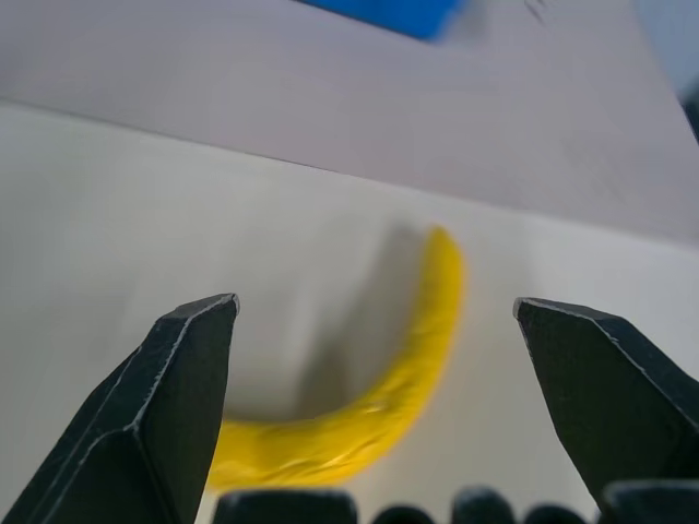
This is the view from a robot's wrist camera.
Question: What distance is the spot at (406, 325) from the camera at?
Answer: 7.2 in

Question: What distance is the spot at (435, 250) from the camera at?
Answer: 7.7 in

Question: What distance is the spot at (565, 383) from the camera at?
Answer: 3.2 in

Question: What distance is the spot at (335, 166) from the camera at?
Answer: 8.8 in

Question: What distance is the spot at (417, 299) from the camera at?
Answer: 7.3 in

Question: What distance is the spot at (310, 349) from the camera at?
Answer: 6.7 in

